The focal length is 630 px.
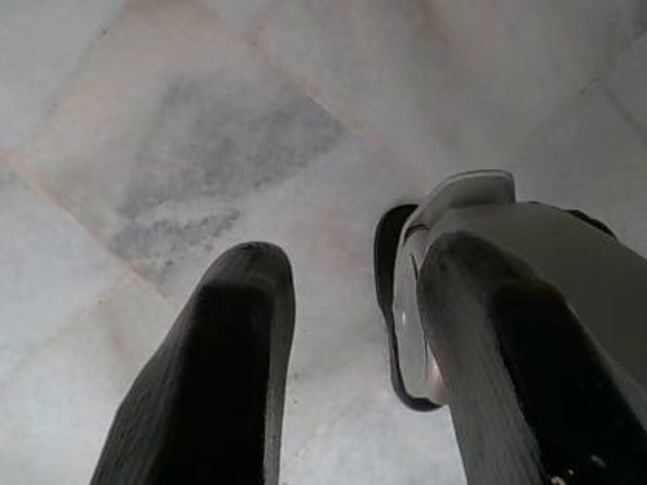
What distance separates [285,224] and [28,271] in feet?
0.92

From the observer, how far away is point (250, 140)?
0.64 meters

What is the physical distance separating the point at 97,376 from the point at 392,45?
461mm

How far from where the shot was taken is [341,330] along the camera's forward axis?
64.6 centimetres

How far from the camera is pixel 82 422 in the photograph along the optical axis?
0.67 m

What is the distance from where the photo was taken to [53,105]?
25.47 inches

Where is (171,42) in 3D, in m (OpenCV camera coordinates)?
(-0.156, -0.206, 0.634)

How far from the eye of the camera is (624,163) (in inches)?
24.59

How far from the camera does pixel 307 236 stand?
0.64 meters

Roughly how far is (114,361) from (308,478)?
9.35 inches

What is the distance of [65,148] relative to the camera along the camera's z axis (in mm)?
650

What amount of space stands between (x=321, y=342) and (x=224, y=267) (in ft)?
1.88

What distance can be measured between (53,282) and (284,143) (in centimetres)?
28.7

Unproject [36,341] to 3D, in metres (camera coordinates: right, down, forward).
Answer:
(-0.307, 0.105, 0.667)

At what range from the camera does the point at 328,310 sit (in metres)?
0.65

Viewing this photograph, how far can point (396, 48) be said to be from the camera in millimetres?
626

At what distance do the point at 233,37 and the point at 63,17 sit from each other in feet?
0.59

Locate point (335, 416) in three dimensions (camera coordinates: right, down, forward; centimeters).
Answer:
(1.2, 17.9, 65.4)
